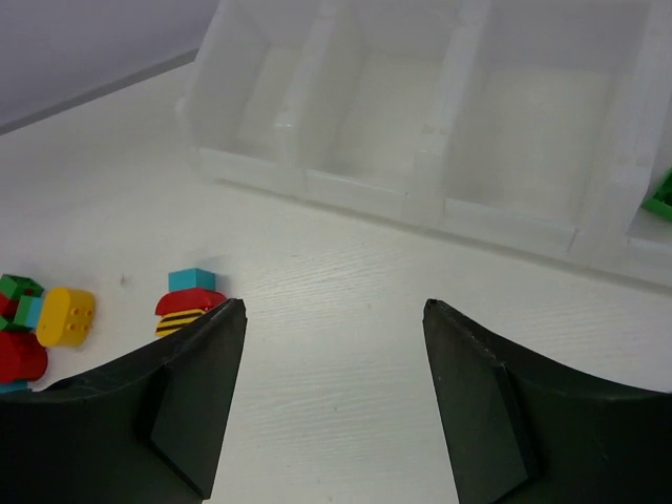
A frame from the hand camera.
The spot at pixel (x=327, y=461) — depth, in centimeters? about 33.6 centimeters
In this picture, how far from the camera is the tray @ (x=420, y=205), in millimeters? about 317 millimeters
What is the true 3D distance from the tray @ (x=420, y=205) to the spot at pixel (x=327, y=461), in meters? about 0.220 meters
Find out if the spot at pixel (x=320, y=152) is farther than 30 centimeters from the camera yes
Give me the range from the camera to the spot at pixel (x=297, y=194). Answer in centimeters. about 37.2 centimeters
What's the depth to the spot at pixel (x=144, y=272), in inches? about 17.5 inches
